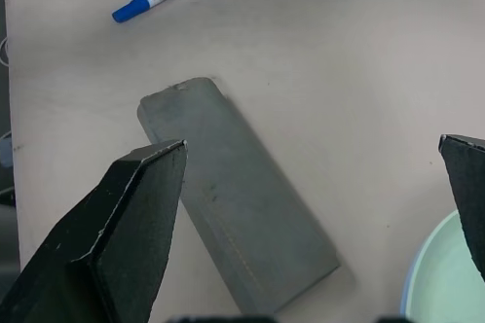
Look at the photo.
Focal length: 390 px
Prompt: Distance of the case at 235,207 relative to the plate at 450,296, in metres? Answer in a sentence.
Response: In the real scene, the plate at 450,296 and the case at 235,207 are separated by 0.130 m, point to point.

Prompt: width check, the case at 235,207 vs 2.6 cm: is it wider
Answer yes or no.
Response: Yes

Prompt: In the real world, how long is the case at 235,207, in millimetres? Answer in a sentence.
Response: The object referred to as the case at 235,207 is roughly 154 mm long.

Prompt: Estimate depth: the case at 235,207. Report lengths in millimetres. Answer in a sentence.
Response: The case at 235,207 has a depth from the camera of 222 mm.

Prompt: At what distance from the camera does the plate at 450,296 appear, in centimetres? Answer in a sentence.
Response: The plate at 450,296 has a depth from the camera of 21.1 cm.

